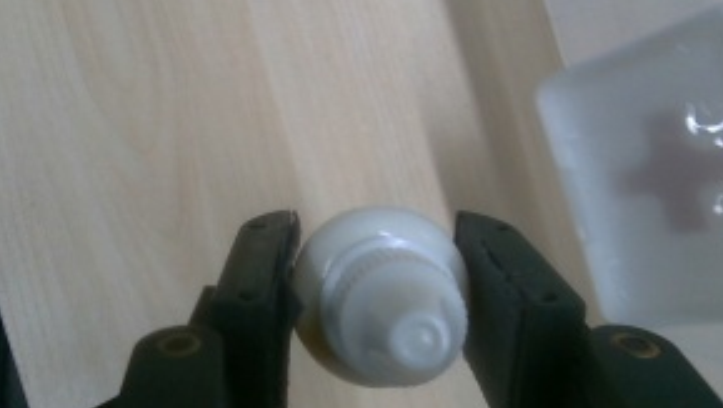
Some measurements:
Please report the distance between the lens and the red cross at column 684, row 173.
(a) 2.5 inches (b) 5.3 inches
b
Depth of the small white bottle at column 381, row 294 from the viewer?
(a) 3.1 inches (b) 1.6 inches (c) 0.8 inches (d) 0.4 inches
a
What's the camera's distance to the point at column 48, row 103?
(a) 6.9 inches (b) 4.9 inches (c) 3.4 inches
a
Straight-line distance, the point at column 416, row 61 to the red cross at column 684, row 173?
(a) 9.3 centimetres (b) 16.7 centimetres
a
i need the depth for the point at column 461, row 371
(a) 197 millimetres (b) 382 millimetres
a
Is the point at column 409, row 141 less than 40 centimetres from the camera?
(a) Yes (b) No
a
